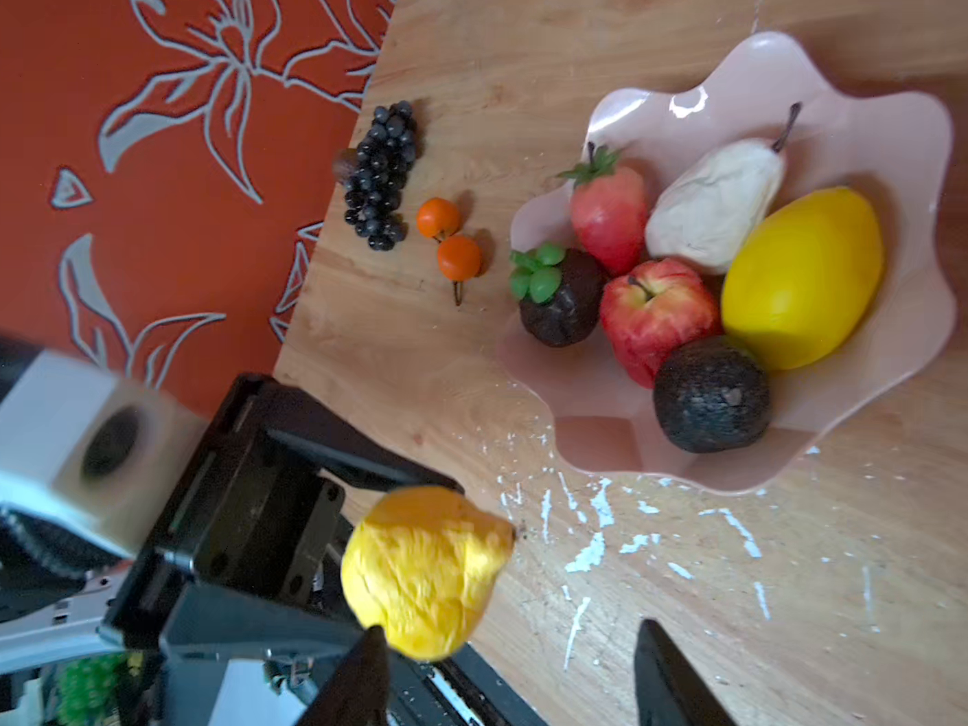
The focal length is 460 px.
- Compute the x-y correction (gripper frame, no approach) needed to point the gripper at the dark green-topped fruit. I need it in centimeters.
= right: 3.2; up: 0.0
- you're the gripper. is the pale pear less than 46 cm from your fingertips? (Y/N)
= Y.
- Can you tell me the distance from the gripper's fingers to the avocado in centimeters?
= 15.0
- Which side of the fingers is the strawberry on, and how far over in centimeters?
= right: 6.4
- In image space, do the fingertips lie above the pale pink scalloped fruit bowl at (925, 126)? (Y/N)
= N.
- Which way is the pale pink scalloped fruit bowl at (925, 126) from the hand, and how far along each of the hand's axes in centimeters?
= right: 18.9; up: 9.0; forward: 17.0
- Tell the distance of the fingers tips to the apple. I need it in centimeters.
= 20.2
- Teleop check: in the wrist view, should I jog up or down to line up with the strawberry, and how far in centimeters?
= up: 4.6
